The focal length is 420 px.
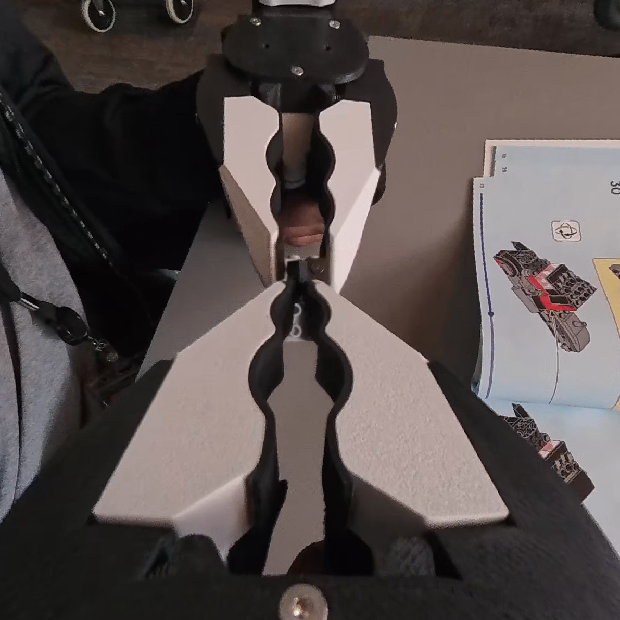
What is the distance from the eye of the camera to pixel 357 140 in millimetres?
191

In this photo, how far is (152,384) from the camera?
0.088m

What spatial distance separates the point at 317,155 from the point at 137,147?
0.181 meters

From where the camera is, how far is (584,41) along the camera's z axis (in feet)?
3.933

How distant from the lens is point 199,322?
312 millimetres

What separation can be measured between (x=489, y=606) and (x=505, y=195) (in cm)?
29.0

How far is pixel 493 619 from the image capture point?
1.95 inches

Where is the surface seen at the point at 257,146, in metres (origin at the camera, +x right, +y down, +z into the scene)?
(-0.023, -0.071, 0.185)

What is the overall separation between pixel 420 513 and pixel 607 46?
1562mm

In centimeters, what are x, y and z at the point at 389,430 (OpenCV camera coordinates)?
(1.5, 2.3, 7.9)

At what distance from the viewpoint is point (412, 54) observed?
0.345 meters

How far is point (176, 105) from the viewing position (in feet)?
0.990

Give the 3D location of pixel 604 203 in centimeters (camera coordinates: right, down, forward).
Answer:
(19.1, -6.8, 27.8)

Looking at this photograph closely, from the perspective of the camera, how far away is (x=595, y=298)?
240 millimetres

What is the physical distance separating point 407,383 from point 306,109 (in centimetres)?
17.4

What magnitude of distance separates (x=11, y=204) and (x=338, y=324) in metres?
0.302

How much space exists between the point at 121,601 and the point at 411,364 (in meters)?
0.070

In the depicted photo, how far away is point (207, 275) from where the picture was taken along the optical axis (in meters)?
0.322
